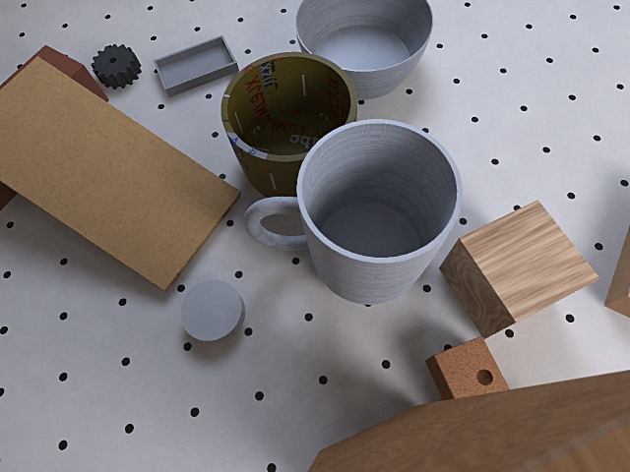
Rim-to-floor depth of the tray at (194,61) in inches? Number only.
0.3
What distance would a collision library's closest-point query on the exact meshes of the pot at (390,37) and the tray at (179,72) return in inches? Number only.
2.4
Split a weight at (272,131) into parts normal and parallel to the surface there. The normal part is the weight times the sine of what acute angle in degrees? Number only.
90
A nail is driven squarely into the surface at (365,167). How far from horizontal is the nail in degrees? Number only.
2
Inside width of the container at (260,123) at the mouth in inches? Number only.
3.3
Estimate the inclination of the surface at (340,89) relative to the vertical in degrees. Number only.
0
